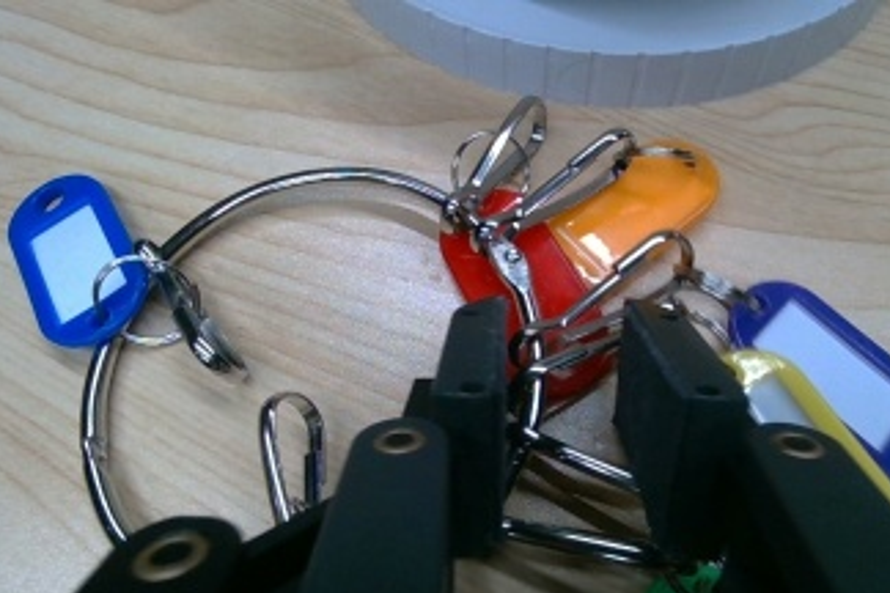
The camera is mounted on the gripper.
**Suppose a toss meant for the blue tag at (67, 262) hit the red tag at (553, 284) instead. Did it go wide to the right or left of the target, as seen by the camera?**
right

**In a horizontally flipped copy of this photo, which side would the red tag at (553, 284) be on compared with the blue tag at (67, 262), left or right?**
left

